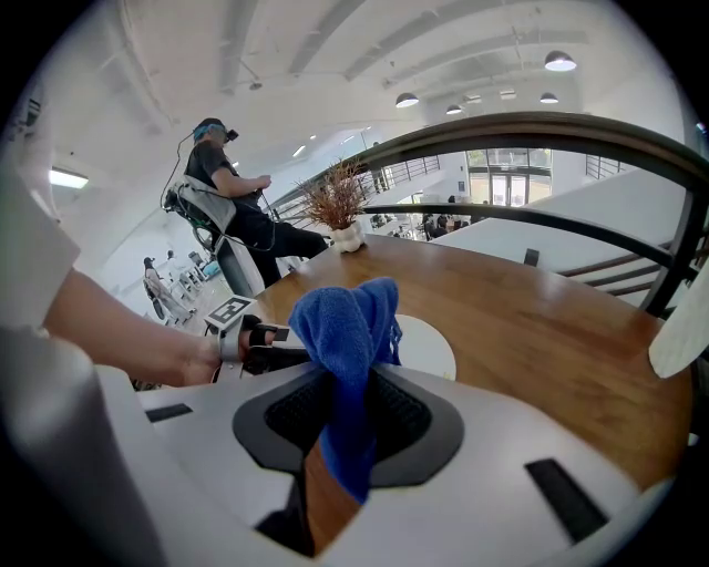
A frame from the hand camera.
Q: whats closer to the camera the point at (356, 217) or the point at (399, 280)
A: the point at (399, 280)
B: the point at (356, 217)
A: A
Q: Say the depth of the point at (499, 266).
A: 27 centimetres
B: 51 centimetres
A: A
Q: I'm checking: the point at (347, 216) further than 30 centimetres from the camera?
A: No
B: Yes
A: B
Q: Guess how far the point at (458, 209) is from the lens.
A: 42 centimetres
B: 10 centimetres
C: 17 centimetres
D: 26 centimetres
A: A
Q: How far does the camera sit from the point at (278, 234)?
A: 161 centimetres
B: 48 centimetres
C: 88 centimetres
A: C
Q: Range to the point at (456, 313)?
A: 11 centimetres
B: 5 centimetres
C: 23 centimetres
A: C
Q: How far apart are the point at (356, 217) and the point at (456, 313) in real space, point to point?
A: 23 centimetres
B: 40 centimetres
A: B
